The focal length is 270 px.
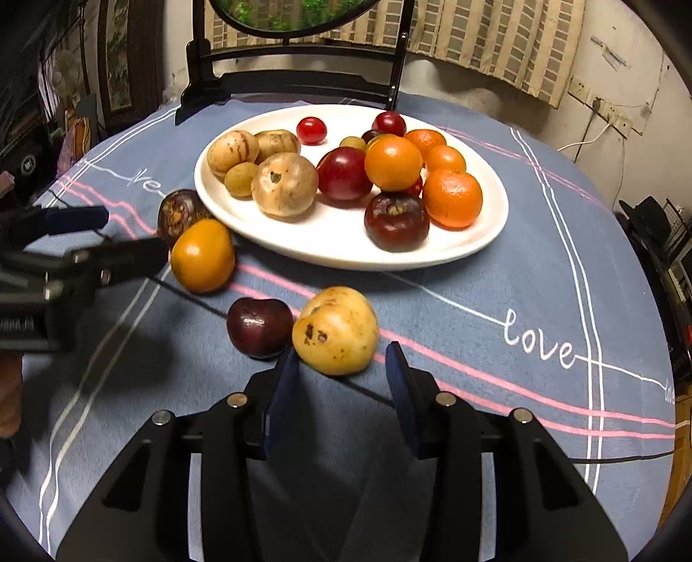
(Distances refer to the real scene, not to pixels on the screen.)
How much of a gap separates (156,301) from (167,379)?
0.052 metres

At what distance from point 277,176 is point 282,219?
3.0 centimetres

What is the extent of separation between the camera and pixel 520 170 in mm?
259

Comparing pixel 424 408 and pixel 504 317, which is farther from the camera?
pixel 504 317

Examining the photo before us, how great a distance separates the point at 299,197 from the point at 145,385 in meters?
0.141

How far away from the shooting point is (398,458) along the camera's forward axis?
0.319 ft

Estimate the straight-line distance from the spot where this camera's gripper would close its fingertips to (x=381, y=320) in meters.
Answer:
0.027

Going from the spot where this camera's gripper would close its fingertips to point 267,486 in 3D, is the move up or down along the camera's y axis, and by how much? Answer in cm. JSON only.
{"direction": "down", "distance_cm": 5.2}

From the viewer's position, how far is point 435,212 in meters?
0.171

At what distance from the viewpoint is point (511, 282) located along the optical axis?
6.23 inches

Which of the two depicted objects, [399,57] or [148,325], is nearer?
[148,325]

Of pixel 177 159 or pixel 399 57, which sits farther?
pixel 399 57

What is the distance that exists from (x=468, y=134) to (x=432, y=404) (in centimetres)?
37.6

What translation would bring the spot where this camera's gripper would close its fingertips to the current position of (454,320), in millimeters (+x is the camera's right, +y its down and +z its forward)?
(63, -15, 12)

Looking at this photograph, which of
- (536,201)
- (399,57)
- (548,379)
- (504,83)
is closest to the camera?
(548,379)

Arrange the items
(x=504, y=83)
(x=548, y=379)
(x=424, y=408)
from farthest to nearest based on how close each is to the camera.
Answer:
(x=504, y=83), (x=548, y=379), (x=424, y=408)

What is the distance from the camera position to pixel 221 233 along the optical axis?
0.437 ft

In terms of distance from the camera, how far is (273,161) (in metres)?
0.155

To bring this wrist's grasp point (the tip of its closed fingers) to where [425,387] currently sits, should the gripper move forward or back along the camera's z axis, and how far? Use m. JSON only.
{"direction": "back", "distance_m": 0.046}

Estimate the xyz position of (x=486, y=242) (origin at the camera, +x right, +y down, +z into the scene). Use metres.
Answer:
(0.083, -0.023, 0.136)

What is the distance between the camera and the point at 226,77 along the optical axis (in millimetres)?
322

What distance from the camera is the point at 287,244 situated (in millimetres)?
118

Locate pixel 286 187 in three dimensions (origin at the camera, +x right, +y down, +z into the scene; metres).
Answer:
(-0.033, -0.056, 0.149)

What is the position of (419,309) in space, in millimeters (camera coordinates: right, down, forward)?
(43, 15, 145)

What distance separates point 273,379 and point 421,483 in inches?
3.20

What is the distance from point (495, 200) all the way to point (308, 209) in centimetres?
14.5

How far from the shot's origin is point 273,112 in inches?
9.55
